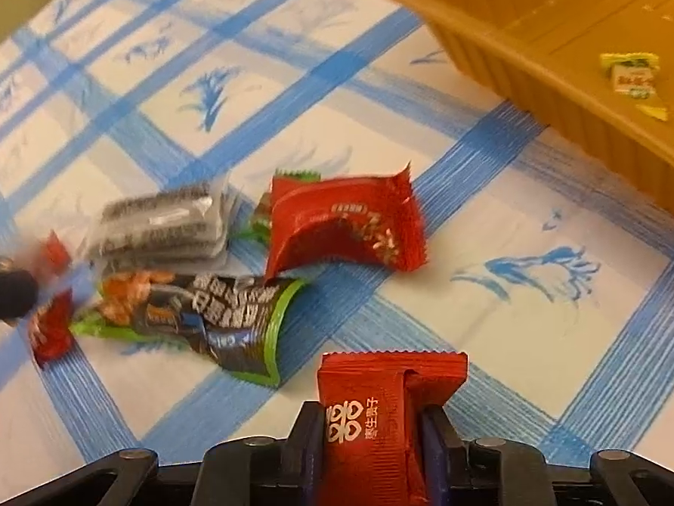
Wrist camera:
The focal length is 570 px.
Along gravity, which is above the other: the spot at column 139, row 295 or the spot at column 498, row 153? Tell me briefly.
The one that's higher is the spot at column 139, row 295.

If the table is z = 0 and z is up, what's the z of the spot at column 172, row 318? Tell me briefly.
The spot at column 172, row 318 is 2.0 centimeters above the table.

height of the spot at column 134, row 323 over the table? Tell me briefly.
Measured up from the table, the spot at column 134, row 323 is at 1.5 centimeters.

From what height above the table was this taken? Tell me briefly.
The camera is 19.4 centimeters above the table.

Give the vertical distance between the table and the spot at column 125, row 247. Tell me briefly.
Measured up from the table, the spot at column 125, row 247 is at 2.0 centimeters.

